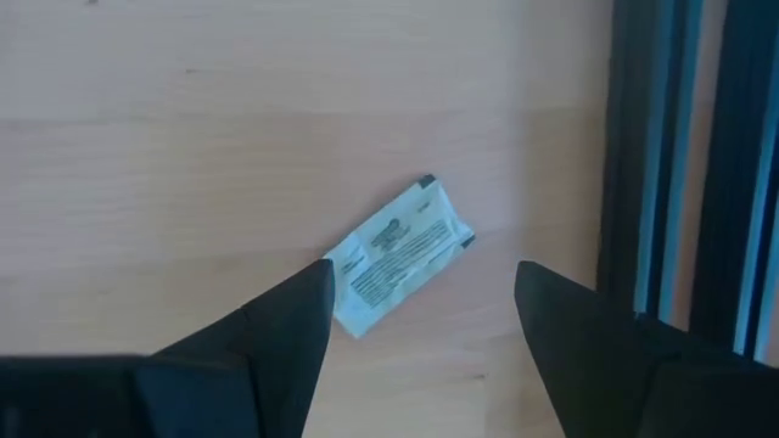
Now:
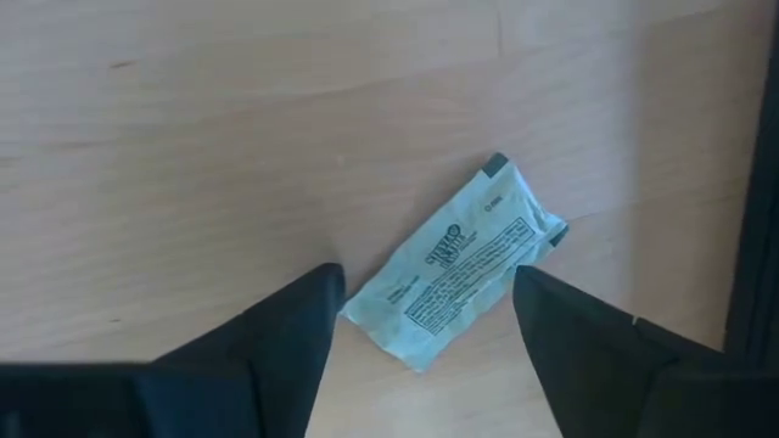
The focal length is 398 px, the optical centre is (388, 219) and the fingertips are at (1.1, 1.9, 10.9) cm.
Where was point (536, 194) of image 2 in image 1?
[453, 206]
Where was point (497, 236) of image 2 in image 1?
[424, 231]
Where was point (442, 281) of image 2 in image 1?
[382, 263]
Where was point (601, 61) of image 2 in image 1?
[498, 128]
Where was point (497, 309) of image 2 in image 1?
[420, 293]
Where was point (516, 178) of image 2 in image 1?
[440, 192]
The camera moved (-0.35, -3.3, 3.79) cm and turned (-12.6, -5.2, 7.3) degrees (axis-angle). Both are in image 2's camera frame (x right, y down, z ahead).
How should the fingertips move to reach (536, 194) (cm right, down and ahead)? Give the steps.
In image 1: (453, 206)
Lens distortion: small
Corrected for the turn = (453, 206) rotated by (12.6, 5.2, -7.3) degrees = (486, 104)
Disparity in y = 104 - 194 = -90 px
Pixels from centre = 104 - 219 = -115 px
Depth = (focal length * move down - pixels from centre * move ahead) / disparity = (398 * (-3.3) - (-115) * 3.79) / (-90) = (-1313.4 - (-435.85)) / (-90) = -877.55 / (-90) = 9.8 cm
Right of the camera = (x - centre x) * depth / focal length = (536 - 388) * 9.8 / 398 = 3.6 cm
Down from the camera = (y - centre y) * depth / focal length = (194 - 219) * 9.8 / 398 = -0.6 cm
From the fingertips = (right, down, depth) - fingertips = (3.6, -0.6, 9.8) - (1.1, 1.9, 10.9) = (2.5, -2.5, -1.1) cm
Would closing now pinch that exact spot? no
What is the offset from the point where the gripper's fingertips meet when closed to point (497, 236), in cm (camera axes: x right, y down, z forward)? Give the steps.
In image 1: (424, 231)
Lens distortion: small
Corrected for the turn = (424, 231) rotated by (12.6, 5.2, -7.3) degrees = (457, 135)
Disparity in y = 135 - 236 = -101 px
Pixels from centre = 135 - 219 = -84 px
Depth = (focal length * move down - pixels from centre * move ahead) / disparity = (398 * (-3.3) - (-84) * 3.79) / (-101) = (-1313.4 - (-318.36)) / (-101) = -995.04 / (-101) = 9.9 cm
Right of the camera = (x - centre x) * depth / focal length = (497 - 388) * 9.9 / 398 = 2.7 cm
Down from the camera = (y - centre y) * depth / focal length = (236 - 219) * 9.9 / 398 = 0.4 cm
From the fingertips = (right, down, depth) - fingertips = (2.7, 0.4, 9.9) - (1.1, 1.9, 10.9) = (1.6, -1.5, -1.0) cm
Would closing now pinch that exact spot? maybe
